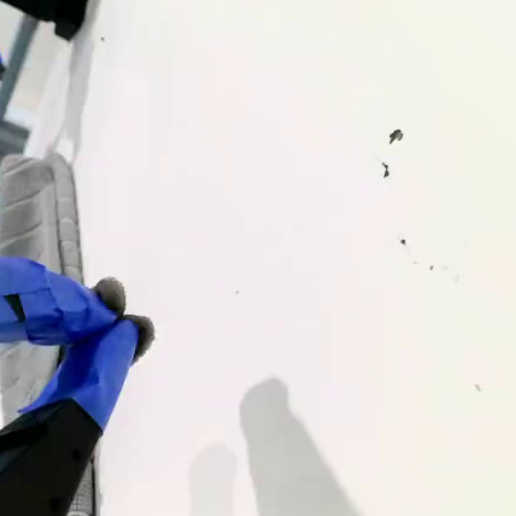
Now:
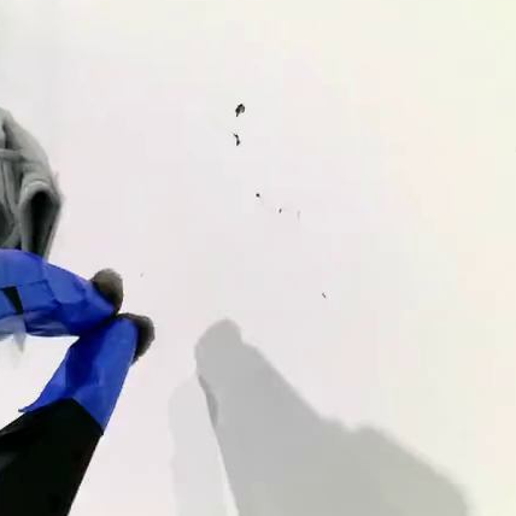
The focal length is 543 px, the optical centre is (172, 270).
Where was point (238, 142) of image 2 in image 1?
[385, 174]
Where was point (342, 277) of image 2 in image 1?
[503, 368]
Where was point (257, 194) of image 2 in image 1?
[402, 240]
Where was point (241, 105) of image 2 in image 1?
[399, 131]
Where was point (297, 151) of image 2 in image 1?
[465, 201]
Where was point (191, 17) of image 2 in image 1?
[349, 18]
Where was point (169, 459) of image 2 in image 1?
[238, 500]
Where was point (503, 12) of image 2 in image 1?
out of view
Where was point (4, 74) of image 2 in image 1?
[120, 42]
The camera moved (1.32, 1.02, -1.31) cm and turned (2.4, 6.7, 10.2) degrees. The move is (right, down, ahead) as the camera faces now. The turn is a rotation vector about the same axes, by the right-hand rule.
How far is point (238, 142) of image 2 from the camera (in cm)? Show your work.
Match in image 1: (385, 174)
Lens distortion: small
Corrected for the turn = (385, 174) rotated by (-2.4, -6.7, -10.2) degrees = (296, 171)
Parallax in x = 296 - 238 = 58 px
Pixels from centre = 296 - 172 = 124 px
Depth = (focal length * move right - pixels from centre * move ahead) / parallax = (543 * 1.32 - 124 * (-1.31)) / 58 = (716.76 - (-162.44)) / 58 = 879.2 / 58 = 15.2 cm
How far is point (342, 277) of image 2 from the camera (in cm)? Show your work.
Match in image 1: (503, 368)
Lens distortion: small
Corrected for the turn = (503, 368) rotated by (-2.4, -6.7, -10.2) degrees = (436, 333)
Parallax in x = 436 - 342 = 94 px
Pixels from centre = 436 - 172 = 264 px
Depth = (focal length * move right - pixels from centre * move ahead) / parallax = (543 * 1.32 - 264 * (-1.31)) / 94 = (716.76 - (-345.84)) / 94 = 1062.6 / 94 = 11.3 cm
